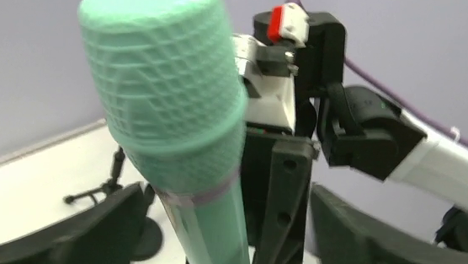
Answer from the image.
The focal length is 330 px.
Aligning the TCP with the microphone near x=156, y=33 requires a shift to the left.
